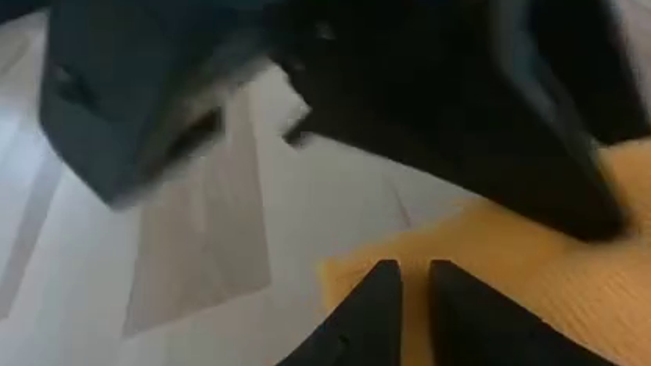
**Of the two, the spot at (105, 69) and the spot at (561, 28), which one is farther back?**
The spot at (561, 28).

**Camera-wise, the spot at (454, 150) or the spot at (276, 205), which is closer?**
The spot at (454, 150).

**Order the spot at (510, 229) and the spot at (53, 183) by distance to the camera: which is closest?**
The spot at (510, 229).

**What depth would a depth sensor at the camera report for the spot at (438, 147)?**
0.112 metres.

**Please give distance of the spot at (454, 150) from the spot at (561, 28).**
0.059 metres.

